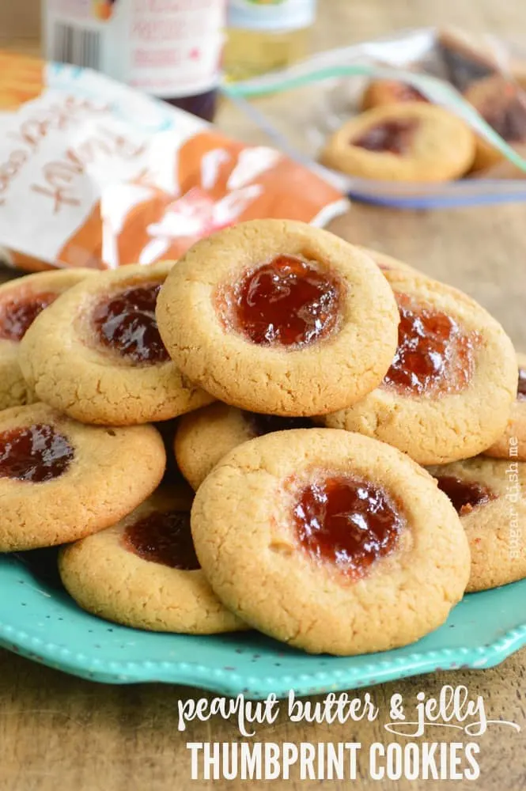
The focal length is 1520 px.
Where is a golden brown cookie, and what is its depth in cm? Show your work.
Pixel: (329, 540)
Endpoints: (196, 497), (464, 585)
Apparent size = √((464 − 196)² + (585 − 497)²) = 282 px
True size ≈ 6.4 cm
Distance = focal length × true size ÷ apparent size = 1520 × 6.4 ÷ 282 = 34.5 cm
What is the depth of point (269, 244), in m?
0.389
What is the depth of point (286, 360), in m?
0.364
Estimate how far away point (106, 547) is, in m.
0.357
